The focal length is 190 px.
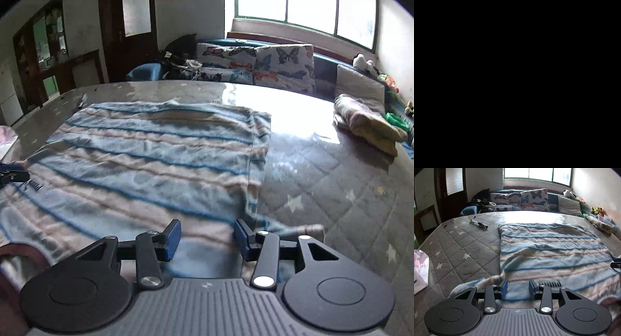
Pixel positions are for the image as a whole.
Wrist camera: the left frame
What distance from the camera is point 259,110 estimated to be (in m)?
0.348

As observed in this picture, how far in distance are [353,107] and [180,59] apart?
1499mm

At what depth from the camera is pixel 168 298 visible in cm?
4.7

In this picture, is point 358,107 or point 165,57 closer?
point 358,107

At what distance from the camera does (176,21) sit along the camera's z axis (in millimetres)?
1556

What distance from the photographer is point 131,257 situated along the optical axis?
85 millimetres

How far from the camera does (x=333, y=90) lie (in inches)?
56.07

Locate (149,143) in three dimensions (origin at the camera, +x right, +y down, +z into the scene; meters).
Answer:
(-0.085, -0.051, 0.263)

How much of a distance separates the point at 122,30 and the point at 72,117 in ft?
9.055

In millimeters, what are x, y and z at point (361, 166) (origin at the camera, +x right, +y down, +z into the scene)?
(244, -20, 228)

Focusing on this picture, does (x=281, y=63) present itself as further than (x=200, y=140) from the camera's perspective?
Yes

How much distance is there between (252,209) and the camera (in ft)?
0.575

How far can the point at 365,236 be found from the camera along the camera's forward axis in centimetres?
14.6

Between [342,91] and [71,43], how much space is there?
12.466ft

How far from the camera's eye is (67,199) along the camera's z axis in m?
0.185

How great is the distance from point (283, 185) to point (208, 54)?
5.965 feet

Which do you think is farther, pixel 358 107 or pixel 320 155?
pixel 358 107

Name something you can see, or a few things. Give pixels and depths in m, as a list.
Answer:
- folded cloth (367, 124): 0.264 m
- garment (155, 160): 0.234 m
